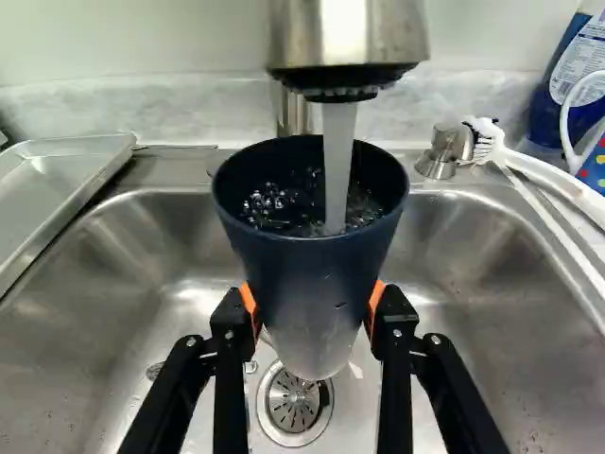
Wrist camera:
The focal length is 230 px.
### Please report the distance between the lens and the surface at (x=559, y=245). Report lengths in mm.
Somewhere near 235 mm.

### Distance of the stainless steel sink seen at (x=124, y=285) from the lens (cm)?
It's about 32.2 cm away.

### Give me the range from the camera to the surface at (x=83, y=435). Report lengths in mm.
261 mm or so.

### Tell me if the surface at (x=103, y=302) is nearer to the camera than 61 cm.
Yes

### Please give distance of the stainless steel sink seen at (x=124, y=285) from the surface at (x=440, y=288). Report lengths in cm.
Straight line: 48.9 cm.

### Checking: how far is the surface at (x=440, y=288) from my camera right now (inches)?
Roughly 14.8 in from the viewpoint.

